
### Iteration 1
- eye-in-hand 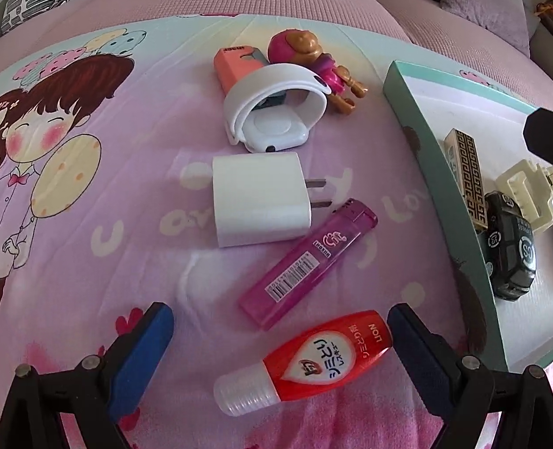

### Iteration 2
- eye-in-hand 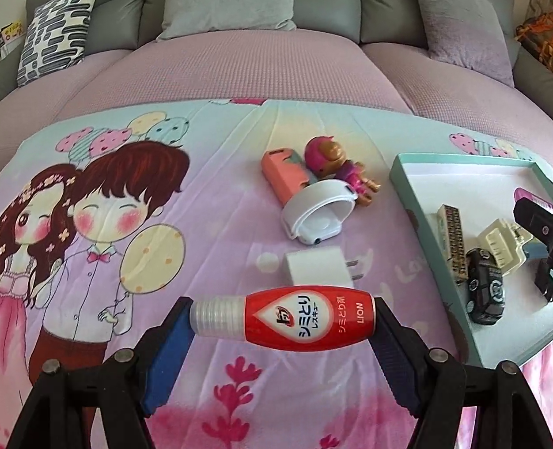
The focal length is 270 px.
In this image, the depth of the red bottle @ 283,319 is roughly 97 millimeters.
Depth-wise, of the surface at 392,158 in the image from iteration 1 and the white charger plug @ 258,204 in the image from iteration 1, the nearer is the white charger plug @ 258,204 in the image from iteration 1.
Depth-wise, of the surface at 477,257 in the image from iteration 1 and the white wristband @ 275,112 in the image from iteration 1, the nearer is the surface at 477,257 in the image from iteration 1.
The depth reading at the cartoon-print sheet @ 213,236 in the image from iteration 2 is 224 millimeters.
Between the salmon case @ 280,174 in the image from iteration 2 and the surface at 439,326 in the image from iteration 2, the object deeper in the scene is the salmon case @ 280,174 in the image from iteration 2.
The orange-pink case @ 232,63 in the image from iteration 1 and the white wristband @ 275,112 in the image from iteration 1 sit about 62 millimeters from each other.
